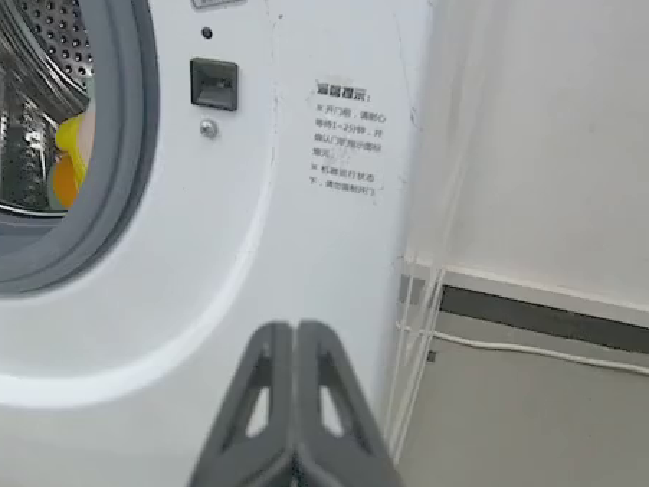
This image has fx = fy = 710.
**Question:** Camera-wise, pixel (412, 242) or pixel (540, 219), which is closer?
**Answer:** pixel (412, 242)

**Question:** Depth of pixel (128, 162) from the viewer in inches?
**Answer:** 14.1 inches

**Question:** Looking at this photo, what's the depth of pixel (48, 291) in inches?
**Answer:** 17.0 inches

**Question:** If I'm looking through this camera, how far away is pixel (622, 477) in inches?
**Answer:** 29.5 inches

